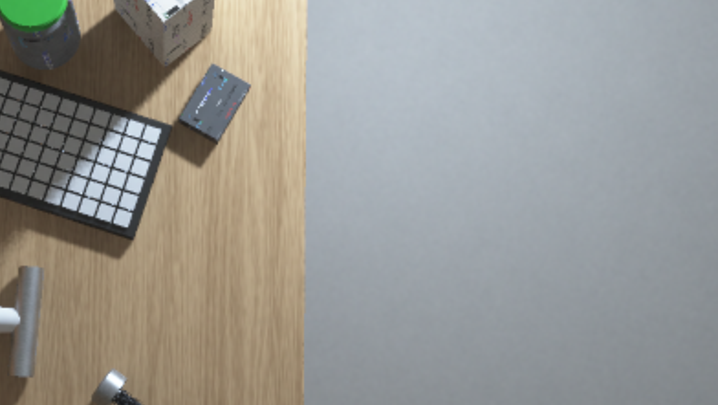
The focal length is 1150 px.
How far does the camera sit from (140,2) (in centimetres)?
111.2

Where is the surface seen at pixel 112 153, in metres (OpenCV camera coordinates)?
(-0.261, -0.052, 1.201)

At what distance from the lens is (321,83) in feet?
6.768

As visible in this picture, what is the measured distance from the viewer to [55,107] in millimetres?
1199

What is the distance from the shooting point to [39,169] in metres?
1.186

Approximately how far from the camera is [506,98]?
2.112 metres

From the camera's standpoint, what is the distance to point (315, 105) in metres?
2.054

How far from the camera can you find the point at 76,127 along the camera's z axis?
1.199 m

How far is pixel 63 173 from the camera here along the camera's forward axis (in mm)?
1189
